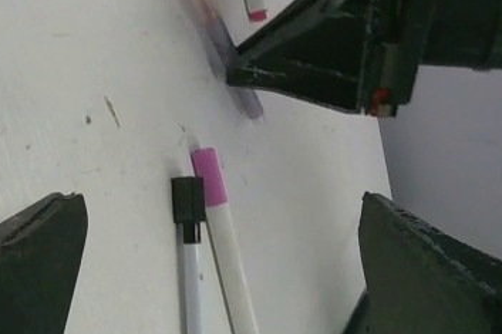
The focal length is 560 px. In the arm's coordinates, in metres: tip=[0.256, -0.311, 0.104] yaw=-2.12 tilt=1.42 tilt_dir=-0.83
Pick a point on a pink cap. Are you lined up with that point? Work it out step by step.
Pink cap: pixel (206, 164)
Going straight down, the gripper lands at: (1, 234)
Offset right in the picture ≈ 0.116 m
Offset up in the picture ≈ 0.059 m
Picture right, in the arm's axes = (cos(yaw), sin(yaw)) = (cos(-2.12), sin(-2.12)) = (-0.522, -0.853)
Picture up, in the arm's axes = (-sin(yaw), cos(yaw)) = (0.853, -0.522)
Move = offset right × picture right + offset up × picture up = 0.116 × (-0.522, -0.853) + 0.059 × (0.853, -0.522) = (-0.010, -0.130) m
Goal = tip + move = (0.256, -0.311) + (-0.010, -0.130) = (0.246, -0.441) m
Distance to move = √((-0.010)² + (-0.130)²) = 0.130 m
Lined up (within 0.02 m)? 0.130 ≥ 0.02, so no
